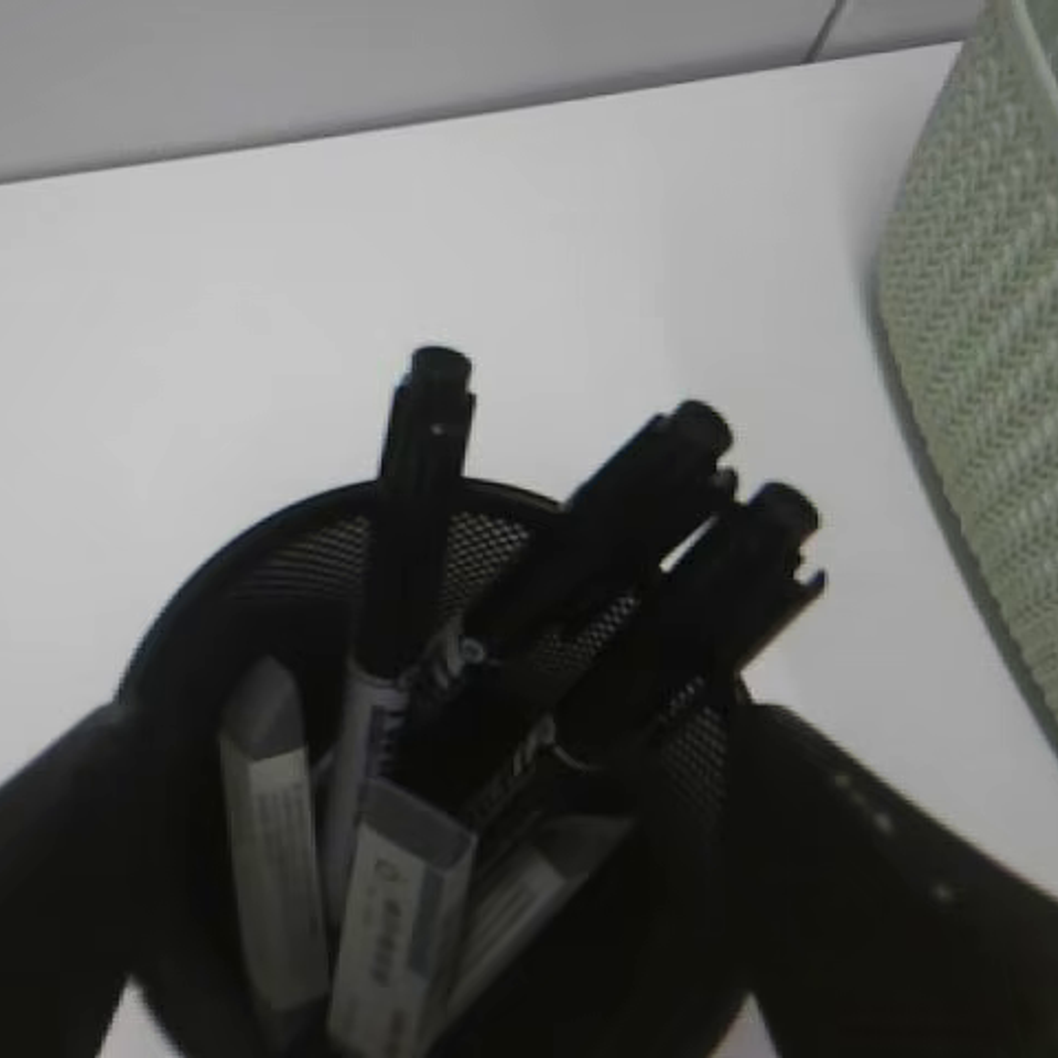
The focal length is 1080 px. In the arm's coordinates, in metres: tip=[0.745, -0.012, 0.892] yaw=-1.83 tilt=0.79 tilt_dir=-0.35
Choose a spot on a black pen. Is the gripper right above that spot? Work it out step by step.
Black pen: pixel (428, 424)
Spot straight below the gripper: (409, 811)
Offset right in the image ≈ -0.001 m
Offset up in the image ≈ 0.040 m
Image right, in the arm's axes = (cos(yaw), sin(yaw)) = (cos(-1.83), sin(-1.83)) = (-0.256, -0.967)
Image up, in the arm's axes = (-sin(yaw), cos(yaw)) = (0.967, -0.256)
Move = offset right · image right + offset up · image up = -0.001 · (-0.256, -0.967) + 0.040 · (0.967, -0.256) = (0.039, -0.009) m
New position = tip + move = (0.745, -0.012) + (0.039, -0.009) = (0.784, -0.021) m
Length of the move = √(0.039² + (-0.009)²) = 0.040 m
Lined up (within 0.02 m)? 0.040 ≥ 0.02, so no
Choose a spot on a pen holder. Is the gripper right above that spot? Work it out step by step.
Pen holder: pixel (673, 1001)
Spot straight below the gripper: (409, 811)
Offset right in the image ≈ 0.031 m
Offset up in the image ≈ -0.023 m
Image right, in the arm's axes = (cos(yaw), sin(yaw)) = (cos(-1.83), sin(-1.83)) = (-0.256, -0.967)
Image up, in the arm's axes = (-sin(yaw), cos(yaw)) = (0.967, -0.256)
Move = offset right · image right + offset up · image up = 0.031 · (-0.256, -0.967) + (-0.023) · (0.967, -0.256) = (-0.030, -0.024) m
New position = tip + move = (0.745, -0.012) + (-0.030, -0.024) = (0.715, -0.036) m
Length of the move = √((-0.030)² + (-0.024)²) = 0.038 m
Lined up (within 0.02 m)? 0.038 ≥ 0.02, so no
